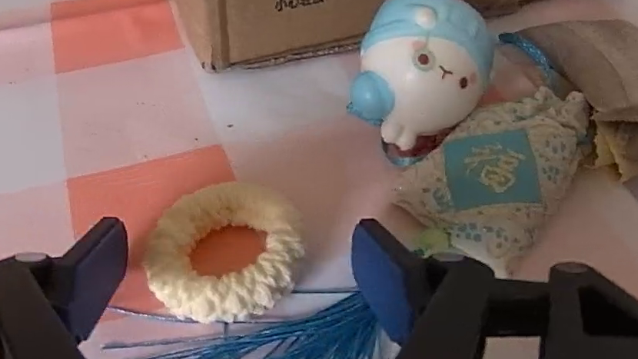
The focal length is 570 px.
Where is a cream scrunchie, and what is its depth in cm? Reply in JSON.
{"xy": [240, 294], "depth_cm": 14.6}
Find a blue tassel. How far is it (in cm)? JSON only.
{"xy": [330, 346], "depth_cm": 14.0}
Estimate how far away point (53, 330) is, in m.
0.074
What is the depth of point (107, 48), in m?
0.238
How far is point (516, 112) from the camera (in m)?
0.174
